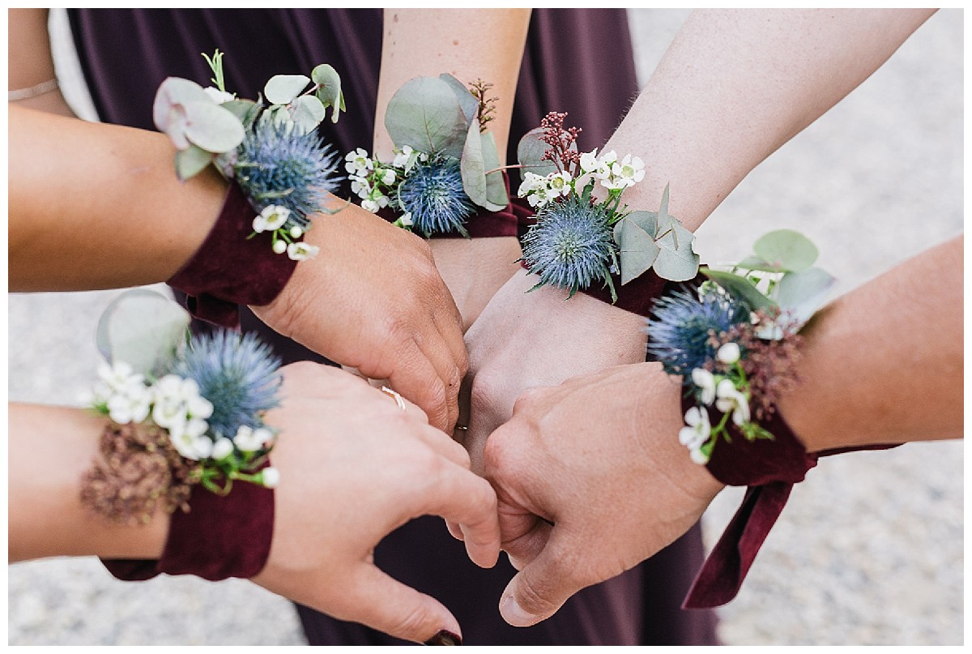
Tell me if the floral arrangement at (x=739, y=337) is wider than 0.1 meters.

no

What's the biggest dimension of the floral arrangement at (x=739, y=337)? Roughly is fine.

0.12 meters

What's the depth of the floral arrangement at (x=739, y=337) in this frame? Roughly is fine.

0.68 meters

